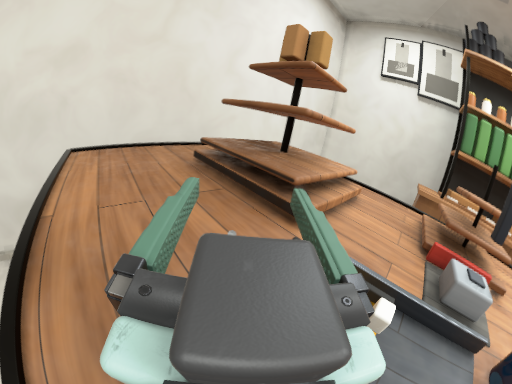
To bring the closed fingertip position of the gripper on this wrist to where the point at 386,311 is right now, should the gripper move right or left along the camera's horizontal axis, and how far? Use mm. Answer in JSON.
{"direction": "right", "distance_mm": 125}

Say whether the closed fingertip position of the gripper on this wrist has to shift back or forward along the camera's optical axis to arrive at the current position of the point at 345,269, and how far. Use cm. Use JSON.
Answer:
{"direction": "back", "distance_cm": 8.5}

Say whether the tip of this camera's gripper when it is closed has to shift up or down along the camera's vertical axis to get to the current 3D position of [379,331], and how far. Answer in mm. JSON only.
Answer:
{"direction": "down", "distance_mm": 124}

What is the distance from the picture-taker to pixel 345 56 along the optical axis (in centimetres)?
226.6

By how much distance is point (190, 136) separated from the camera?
142.0 cm

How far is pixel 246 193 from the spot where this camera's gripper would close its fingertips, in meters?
0.365

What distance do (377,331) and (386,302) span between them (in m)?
0.029

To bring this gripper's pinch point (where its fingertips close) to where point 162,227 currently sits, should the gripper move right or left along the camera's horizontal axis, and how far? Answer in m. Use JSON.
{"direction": "left", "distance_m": 0.041}

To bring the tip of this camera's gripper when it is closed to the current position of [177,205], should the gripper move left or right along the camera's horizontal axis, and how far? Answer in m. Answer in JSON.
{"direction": "left", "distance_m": 0.041}

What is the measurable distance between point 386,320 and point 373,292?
64 millimetres

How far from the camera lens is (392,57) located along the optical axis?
1.728m

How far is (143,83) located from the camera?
1001 millimetres

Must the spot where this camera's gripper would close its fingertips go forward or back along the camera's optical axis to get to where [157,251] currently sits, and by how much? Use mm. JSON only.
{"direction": "back", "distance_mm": 89}

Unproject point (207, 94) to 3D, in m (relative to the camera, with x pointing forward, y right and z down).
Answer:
(1.357, -0.375, -0.754)

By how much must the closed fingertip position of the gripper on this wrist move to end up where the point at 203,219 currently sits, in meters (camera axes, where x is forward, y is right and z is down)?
(0.204, -0.094, 0.054)

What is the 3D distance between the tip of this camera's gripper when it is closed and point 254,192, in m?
0.334

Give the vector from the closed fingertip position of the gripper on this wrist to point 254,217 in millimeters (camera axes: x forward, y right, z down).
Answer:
(251, 5, 55)

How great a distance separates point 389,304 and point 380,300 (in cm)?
1.1

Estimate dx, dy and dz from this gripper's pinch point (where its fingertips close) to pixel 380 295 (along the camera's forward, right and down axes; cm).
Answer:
(0.1, 15.0, 11.8)

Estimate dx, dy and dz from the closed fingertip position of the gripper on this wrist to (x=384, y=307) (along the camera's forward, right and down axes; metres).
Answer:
(-0.040, 0.125, 0.105)
